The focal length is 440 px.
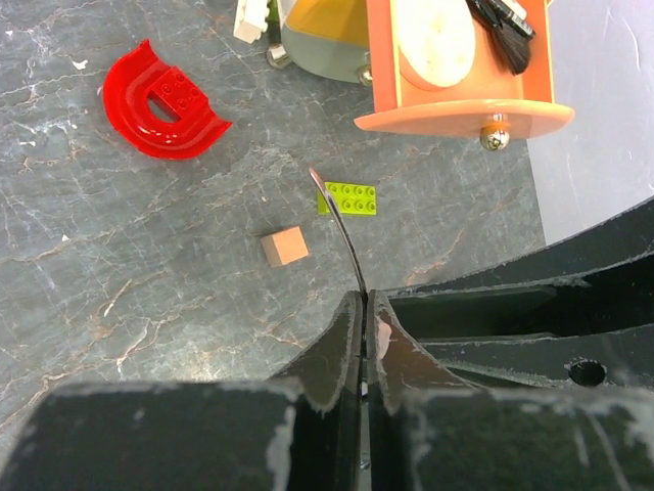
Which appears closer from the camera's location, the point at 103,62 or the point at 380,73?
the point at 380,73

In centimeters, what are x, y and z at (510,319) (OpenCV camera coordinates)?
(6.5, 2.6, 15.1)

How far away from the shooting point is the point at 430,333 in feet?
0.532

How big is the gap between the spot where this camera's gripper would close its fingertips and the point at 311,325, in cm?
31.7

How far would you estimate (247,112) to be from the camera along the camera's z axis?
1.463ft

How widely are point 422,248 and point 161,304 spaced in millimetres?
306

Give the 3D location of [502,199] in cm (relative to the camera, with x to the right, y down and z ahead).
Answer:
(26.1, -6.8, 63.5)

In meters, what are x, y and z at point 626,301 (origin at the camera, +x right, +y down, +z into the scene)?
(0.101, 0.019, 0.139)

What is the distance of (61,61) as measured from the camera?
0.370m

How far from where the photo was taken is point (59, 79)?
0.368 metres

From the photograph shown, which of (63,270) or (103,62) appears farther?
(103,62)

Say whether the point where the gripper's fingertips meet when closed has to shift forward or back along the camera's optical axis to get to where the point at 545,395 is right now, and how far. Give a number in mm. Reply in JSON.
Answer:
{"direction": "back", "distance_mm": 117}

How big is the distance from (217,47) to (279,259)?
0.699ft

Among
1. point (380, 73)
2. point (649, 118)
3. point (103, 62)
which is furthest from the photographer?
point (649, 118)

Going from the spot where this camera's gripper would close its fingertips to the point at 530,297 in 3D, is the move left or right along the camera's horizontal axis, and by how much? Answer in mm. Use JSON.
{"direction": "right", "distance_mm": 56}

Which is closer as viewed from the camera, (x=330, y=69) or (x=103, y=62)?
(x=103, y=62)

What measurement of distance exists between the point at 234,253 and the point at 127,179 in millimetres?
109

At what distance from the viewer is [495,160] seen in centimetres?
63.6

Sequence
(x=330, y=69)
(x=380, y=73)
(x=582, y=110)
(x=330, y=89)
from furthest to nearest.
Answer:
(x=582, y=110) → (x=330, y=89) → (x=330, y=69) → (x=380, y=73)

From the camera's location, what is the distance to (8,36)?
355 mm

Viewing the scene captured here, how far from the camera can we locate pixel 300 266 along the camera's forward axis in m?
0.458

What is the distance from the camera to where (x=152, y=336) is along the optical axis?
383 mm

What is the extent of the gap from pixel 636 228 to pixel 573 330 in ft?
0.140

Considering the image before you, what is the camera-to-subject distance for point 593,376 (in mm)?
120

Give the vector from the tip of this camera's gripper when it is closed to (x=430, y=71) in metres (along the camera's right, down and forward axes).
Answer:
(0.064, -0.148, 0.171)

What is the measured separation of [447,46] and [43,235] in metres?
0.338

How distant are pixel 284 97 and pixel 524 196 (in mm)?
413
